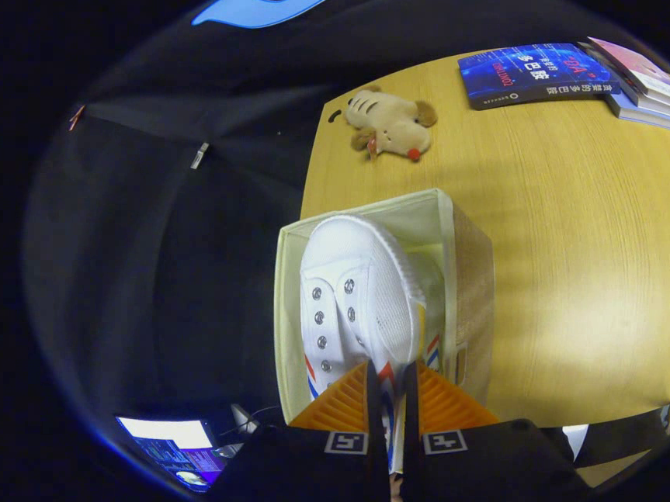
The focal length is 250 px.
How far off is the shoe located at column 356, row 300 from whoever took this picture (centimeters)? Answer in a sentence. The camera sees the shoe located at column 356, row 300 at a depth of 14.6 cm.
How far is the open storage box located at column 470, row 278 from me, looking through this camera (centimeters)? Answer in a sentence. In this image, the depth of the open storage box located at column 470, row 278 is roughly 17.1 cm.
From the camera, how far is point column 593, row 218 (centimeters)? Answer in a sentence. Point column 593, row 218 lies at roughly 17.7 cm from the camera.
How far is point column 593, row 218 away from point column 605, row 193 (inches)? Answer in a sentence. From point column 593, row 218 to point column 605, row 193 it is 1.8 in.
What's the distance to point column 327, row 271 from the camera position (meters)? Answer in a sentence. Point column 327, row 271 appears at a camera distance of 0.167 m.
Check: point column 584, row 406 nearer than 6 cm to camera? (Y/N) N
